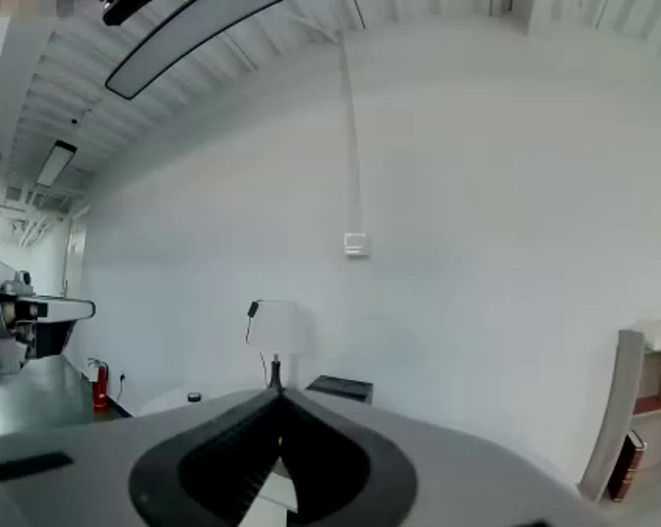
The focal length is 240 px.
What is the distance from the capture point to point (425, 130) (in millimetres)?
884

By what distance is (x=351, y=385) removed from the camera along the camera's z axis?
78.3 cm

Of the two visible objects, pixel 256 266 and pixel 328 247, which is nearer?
pixel 328 247

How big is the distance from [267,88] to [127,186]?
5.166ft

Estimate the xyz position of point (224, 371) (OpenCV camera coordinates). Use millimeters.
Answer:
(-514, 544, 1021)

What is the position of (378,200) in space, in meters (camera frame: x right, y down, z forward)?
(0.188, -0.243, 0.912)

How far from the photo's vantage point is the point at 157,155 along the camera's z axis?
1.500 metres

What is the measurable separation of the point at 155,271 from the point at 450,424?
1779 millimetres

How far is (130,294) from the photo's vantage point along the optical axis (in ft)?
4.507

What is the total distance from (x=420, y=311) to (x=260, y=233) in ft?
2.479

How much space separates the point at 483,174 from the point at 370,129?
1.597 feet

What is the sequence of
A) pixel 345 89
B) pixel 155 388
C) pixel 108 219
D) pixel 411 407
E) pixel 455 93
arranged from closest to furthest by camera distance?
1. pixel 411 407
2. pixel 455 93
3. pixel 345 89
4. pixel 155 388
5. pixel 108 219

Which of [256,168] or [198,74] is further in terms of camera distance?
[198,74]

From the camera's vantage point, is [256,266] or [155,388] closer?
[256,266]

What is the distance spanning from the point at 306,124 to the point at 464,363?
1.213 meters

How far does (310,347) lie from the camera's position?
91.2cm

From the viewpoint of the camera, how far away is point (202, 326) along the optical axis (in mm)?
1104

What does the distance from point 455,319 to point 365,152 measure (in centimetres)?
73.0

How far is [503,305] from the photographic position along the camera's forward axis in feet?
2.389

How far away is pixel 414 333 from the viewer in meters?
0.806

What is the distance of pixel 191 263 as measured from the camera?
3.893 ft

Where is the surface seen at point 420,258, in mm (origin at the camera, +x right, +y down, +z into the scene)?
(322, -18, 838)

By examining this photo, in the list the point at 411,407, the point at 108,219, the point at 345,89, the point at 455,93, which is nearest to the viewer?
the point at 411,407
